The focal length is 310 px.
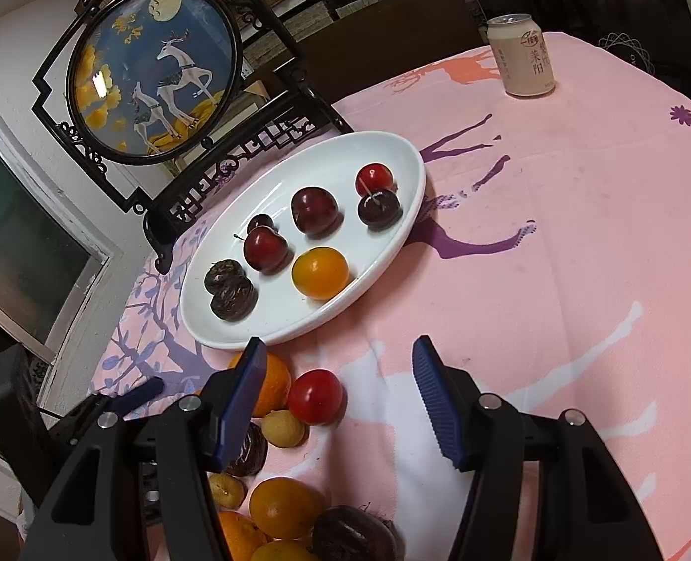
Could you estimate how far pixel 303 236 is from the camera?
0.278 metres

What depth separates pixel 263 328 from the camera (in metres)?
0.226

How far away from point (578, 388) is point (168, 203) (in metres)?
0.578

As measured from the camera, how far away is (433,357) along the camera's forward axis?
104 millimetres

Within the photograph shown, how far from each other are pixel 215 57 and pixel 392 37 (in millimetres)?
755

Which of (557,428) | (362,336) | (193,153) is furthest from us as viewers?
(193,153)

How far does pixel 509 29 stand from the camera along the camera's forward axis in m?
0.191

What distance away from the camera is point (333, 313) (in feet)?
0.575

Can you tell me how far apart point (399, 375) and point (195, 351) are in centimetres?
20.9

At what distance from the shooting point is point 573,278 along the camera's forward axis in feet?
0.435

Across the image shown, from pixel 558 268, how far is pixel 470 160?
13.0 cm

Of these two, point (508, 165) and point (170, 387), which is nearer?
point (508, 165)

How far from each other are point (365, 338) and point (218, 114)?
408 millimetres

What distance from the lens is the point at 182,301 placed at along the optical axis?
26.4 cm

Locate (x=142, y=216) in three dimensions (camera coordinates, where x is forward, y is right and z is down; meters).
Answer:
(1.204, -0.966, -0.294)

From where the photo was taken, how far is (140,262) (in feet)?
3.853

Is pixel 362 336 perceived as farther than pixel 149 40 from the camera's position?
No

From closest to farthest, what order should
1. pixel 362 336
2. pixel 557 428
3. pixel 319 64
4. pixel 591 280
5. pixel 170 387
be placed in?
pixel 557 428, pixel 591 280, pixel 362 336, pixel 170 387, pixel 319 64

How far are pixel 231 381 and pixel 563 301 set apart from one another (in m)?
0.157

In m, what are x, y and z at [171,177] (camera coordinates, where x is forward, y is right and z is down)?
(1.341, -0.904, -0.525)

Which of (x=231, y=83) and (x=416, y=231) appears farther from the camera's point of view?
(x=231, y=83)

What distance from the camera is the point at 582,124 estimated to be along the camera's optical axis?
0.592 ft

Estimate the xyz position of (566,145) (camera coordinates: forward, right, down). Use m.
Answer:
(0.180, 0.179, -0.106)
